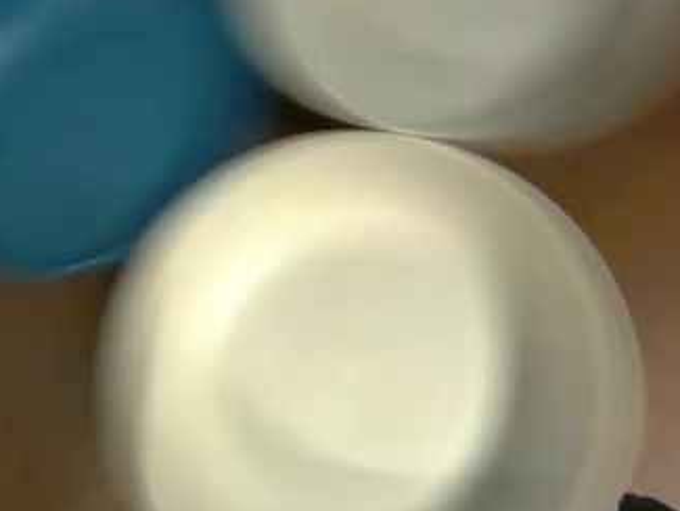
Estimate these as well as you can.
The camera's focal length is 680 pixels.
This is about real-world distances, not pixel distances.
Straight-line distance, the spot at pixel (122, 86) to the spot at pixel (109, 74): 1.2 cm.
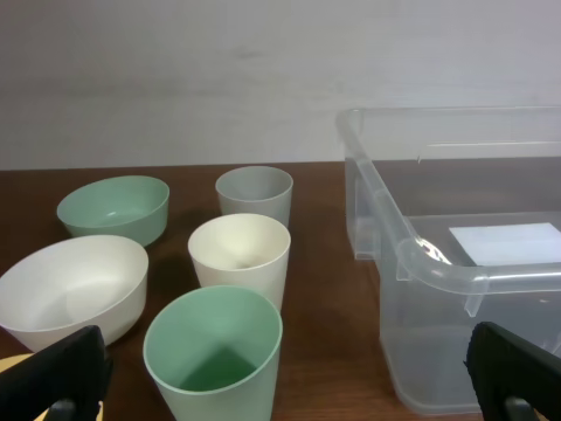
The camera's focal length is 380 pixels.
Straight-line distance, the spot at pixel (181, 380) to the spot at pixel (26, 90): 53.6 cm.
